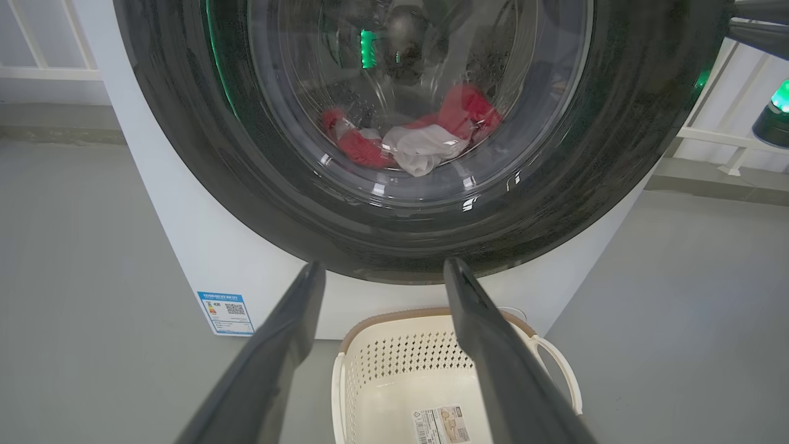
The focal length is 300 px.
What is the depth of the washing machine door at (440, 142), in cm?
27.4
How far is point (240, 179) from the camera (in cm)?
29.8
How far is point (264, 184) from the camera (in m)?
0.30
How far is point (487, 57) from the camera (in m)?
0.34
